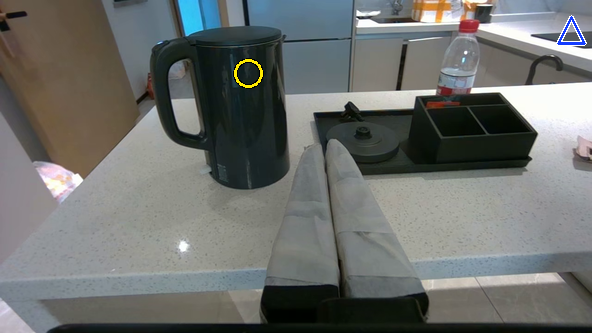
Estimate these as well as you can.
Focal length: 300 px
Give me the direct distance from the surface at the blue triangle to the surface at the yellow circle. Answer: 1909 millimeters.
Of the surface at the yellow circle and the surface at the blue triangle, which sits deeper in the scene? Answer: The surface at the blue triangle.
